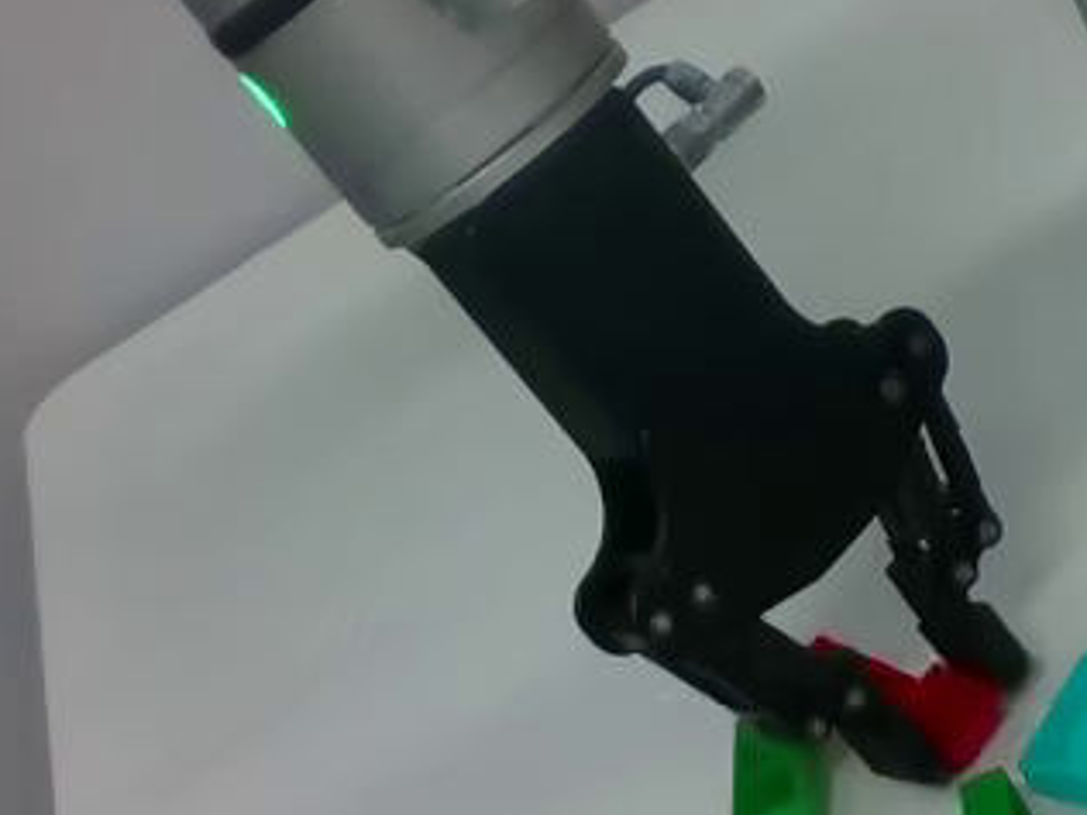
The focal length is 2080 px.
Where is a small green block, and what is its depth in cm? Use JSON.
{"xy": [779, 809], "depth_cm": 41.9}
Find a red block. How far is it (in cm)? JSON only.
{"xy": [954, 706], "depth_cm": 42.3}
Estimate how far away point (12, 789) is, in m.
0.916
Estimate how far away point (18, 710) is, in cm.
89.9
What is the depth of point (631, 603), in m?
0.376
